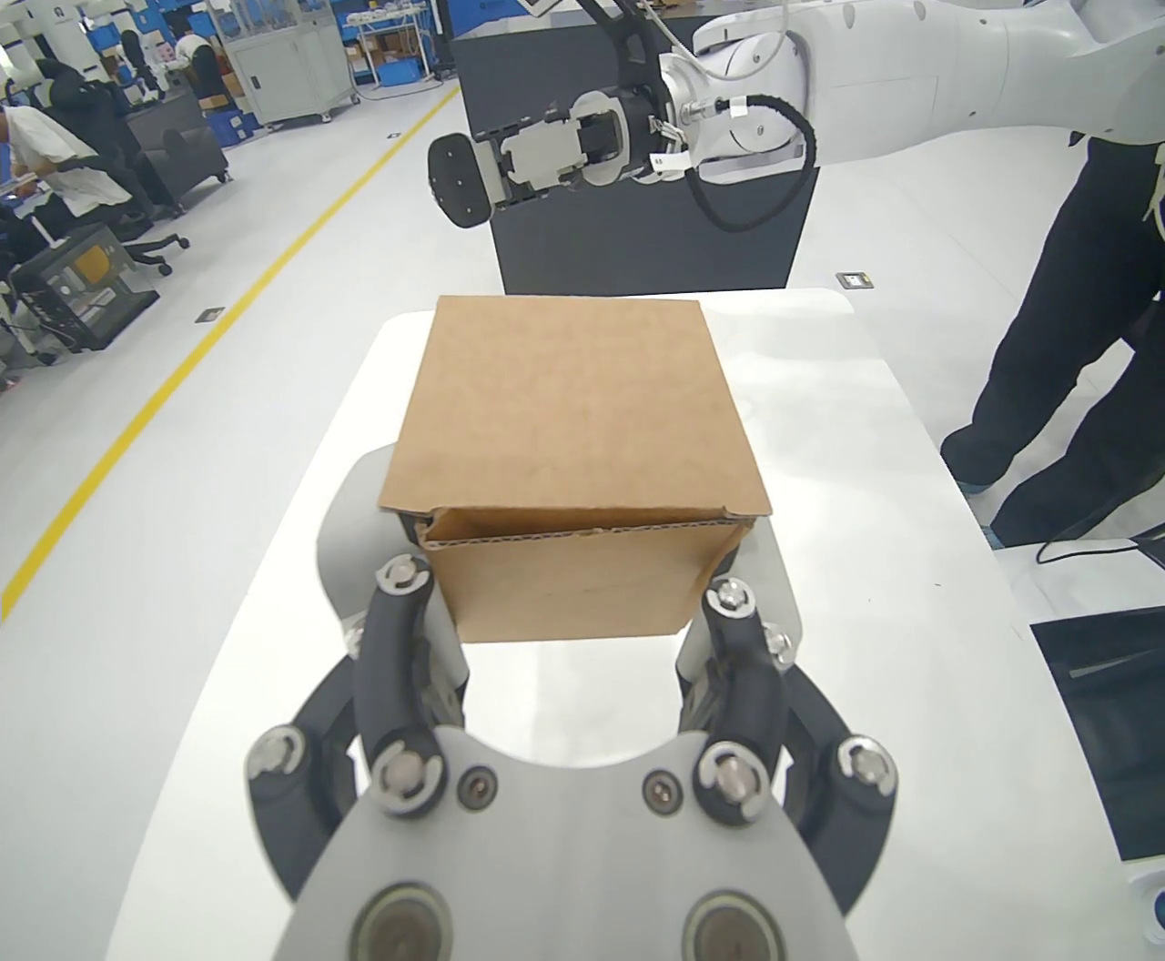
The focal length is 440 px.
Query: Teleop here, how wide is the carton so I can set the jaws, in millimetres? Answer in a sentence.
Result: The carton is approximately 83 millimetres in width.
